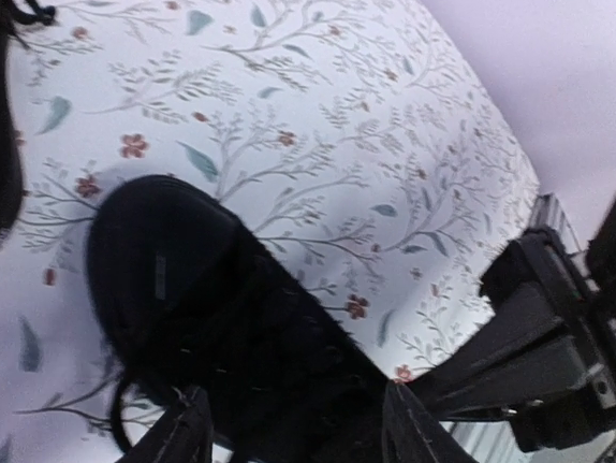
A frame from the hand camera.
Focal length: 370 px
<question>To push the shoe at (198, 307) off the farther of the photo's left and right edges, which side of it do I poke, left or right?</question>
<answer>Left.</answer>
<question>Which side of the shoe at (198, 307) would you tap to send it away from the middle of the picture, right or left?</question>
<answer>Right.</answer>
